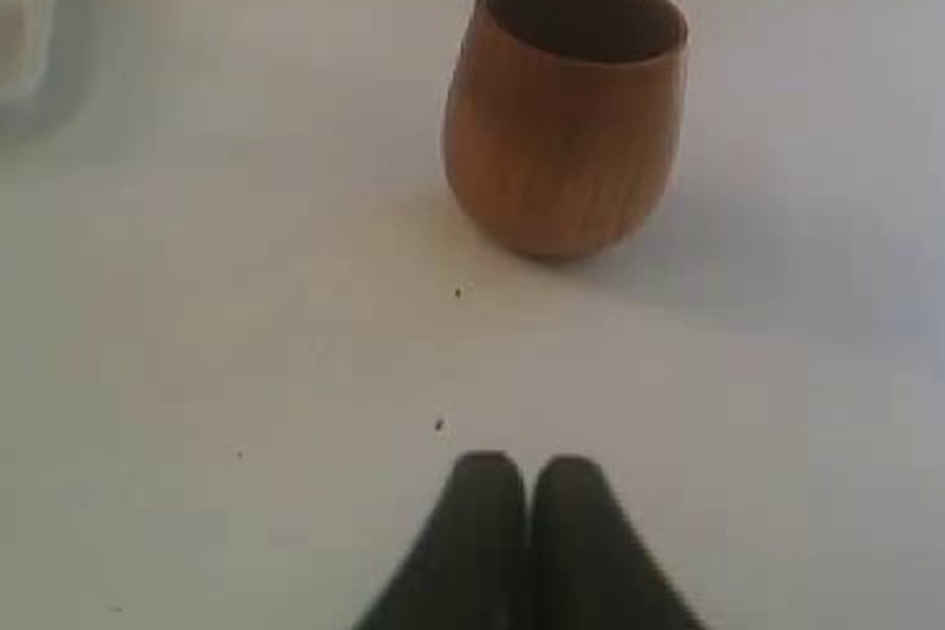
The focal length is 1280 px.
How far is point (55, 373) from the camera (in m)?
0.35
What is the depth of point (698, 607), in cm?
31.8
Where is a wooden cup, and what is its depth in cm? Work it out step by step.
Location: (561, 128)
Edge pixels: (452, 94), (678, 132)
Size in pixels = sqrt((678 - 452)^2 + (132 - 94)^2) = 229 px
Real size ≈ 7.2 cm
Depth = focal length * real size / size in pixels = 1280 * 7.2 / 229 = 40.2 cm
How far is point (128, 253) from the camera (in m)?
0.40
